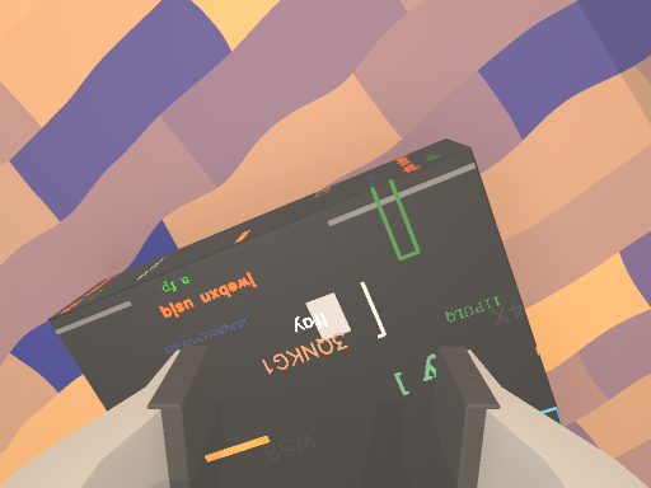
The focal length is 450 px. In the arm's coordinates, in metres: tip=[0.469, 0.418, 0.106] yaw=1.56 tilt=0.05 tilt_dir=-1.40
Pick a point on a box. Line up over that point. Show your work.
Box: at (324, 327)
Spot straight below the gripper: (330, 309)
Gap right in the picture ~ -0.002 m
Gap up in the picture ~ -0.007 m
Picture right, in the arm's axes = (cos(yaw), sin(yaw)) = (cos(1.56), sin(1.56)) = (0.011, 1.000)
Picture up, in the arm's axes = (-sin(yaw), cos(yaw)) = (-1.000, 0.011)
Move = gap right * picture right + gap up * picture up = -0.002 * (0.011, 1.000) + (-0.007) * (-1.000, 0.011) = (0.007, -0.002) m
Goal = tip + move = (0.469, 0.418) + (0.007, -0.002) = (0.476, 0.416) m
Distance to move = sqrt(0.007**2 + (-0.002)**2) = 0.007 m
Lined up to begin with (within 0.02 m)? 0.007 < 0.02, so yes
